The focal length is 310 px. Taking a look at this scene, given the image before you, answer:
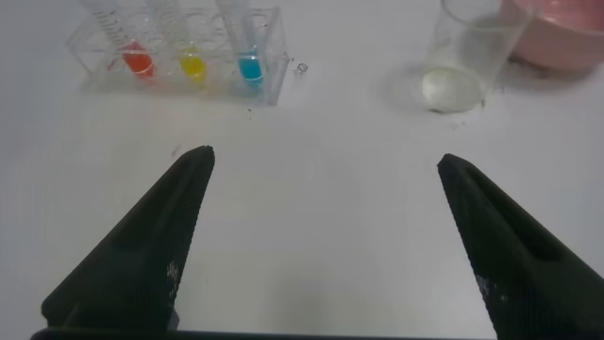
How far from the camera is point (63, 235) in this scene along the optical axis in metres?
0.31

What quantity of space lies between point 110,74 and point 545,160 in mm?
539

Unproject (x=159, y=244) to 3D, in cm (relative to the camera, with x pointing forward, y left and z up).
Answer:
(7.8, 3.6, -1.8)

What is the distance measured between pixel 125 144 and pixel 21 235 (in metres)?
0.14

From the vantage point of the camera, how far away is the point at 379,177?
30.6 centimetres

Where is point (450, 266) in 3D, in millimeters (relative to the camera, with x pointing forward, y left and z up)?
(257, -127, -79)

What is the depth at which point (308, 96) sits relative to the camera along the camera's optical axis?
14.51 inches

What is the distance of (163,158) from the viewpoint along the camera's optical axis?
344 millimetres

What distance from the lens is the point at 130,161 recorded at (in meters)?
0.35

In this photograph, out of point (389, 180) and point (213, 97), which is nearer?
point (389, 180)

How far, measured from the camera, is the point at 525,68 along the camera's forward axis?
0.36m

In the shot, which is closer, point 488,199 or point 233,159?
point 488,199

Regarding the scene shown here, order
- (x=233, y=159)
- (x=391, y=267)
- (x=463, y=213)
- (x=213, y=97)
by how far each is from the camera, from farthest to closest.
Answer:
(x=213, y=97) → (x=233, y=159) → (x=391, y=267) → (x=463, y=213)

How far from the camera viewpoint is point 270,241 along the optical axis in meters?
0.28

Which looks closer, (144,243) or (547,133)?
(144,243)

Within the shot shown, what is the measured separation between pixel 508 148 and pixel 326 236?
0.21 meters

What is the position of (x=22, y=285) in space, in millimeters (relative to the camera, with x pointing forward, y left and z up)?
(287, 262, -106)

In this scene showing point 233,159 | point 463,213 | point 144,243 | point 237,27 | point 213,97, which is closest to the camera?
point 144,243

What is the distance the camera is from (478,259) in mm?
94

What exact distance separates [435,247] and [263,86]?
0.820 ft

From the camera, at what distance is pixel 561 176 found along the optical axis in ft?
0.94

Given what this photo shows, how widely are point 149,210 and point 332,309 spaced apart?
8.04 inches

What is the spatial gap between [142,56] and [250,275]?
0.924 feet
